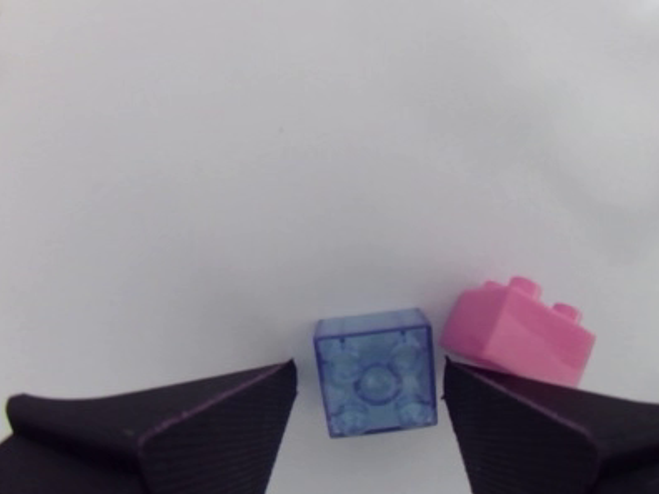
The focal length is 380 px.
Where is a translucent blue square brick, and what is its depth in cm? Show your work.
Location: (375, 346)
Edge pixels: (320, 379), (432, 365)
Size in the image = √((432 − 320)² + (379 − 365)²) = 113 px
True size ≈ 3.0 cm
Depth = focal length × true size ÷ size in the image = 380 × 3.0 ÷ 113 = 10.1 cm
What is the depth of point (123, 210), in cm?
10.6
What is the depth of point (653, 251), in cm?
11.6
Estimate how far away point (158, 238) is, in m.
0.108
